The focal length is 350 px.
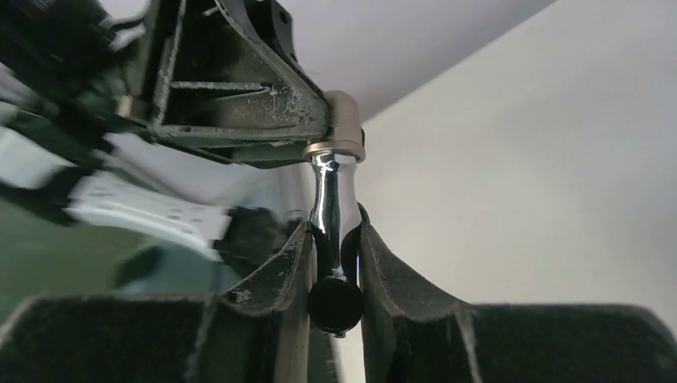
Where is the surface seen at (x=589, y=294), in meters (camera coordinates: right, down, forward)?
(0.237, 0.099, 0.325)

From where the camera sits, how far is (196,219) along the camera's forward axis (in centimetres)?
43.8

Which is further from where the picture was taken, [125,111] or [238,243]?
[238,243]

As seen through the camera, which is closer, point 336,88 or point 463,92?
point 463,92

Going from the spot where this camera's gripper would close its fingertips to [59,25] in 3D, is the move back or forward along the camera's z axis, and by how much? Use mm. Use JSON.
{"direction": "forward", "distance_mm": 39}

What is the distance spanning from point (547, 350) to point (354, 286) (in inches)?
3.62

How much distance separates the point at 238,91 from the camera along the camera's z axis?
0.15 m

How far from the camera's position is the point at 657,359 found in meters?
0.03

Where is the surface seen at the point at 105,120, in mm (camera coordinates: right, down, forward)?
(-164, -50, 238)

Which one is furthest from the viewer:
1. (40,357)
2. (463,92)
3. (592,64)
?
(463,92)

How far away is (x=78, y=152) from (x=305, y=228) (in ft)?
0.82

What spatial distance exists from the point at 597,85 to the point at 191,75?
497 mm

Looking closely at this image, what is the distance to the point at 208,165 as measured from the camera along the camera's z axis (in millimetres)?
751

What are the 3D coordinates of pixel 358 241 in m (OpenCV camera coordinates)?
(0.007, 0.019, 0.129)

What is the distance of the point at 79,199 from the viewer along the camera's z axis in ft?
1.42

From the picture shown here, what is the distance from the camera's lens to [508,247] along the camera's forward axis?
1.285 ft

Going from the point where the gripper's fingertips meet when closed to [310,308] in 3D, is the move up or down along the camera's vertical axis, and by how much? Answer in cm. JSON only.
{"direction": "down", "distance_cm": 2.3}

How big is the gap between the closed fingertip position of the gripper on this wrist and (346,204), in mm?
22

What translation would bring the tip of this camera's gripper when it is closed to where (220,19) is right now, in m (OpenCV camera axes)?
(-0.056, -0.099, 0.013)

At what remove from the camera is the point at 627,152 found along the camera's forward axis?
37.5 centimetres

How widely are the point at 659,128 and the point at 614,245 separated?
0.484 feet

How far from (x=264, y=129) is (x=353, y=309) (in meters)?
0.08

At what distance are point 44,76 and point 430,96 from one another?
535 millimetres

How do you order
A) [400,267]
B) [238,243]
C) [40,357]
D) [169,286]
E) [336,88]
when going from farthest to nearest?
[169,286]
[336,88]
[238,243]
[400,267]
[40,357]

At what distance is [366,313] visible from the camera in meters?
0.12

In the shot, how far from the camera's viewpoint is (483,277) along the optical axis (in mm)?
389

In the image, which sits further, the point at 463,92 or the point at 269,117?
the point at 463,92
